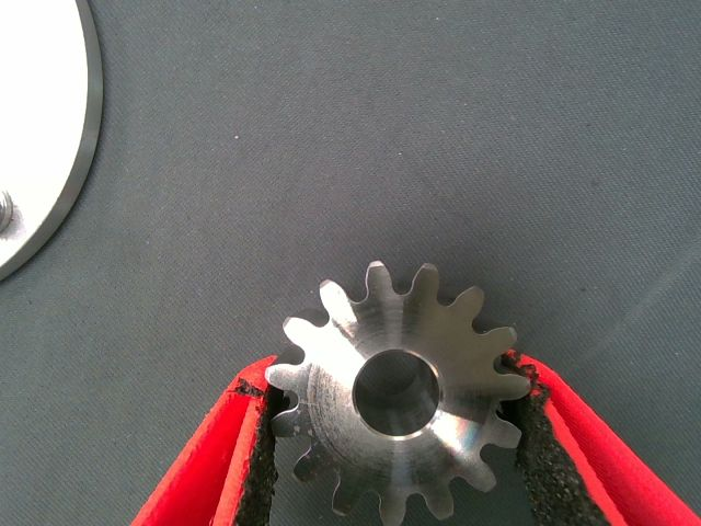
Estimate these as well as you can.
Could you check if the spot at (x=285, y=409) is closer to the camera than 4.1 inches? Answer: yes
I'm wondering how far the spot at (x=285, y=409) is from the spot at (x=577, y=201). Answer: About 4.0 inches.
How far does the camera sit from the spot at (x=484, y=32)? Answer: That's 4.8 inches.
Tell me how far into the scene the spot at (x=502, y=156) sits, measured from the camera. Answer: Roughly 4.9 inches from the viewpoint.
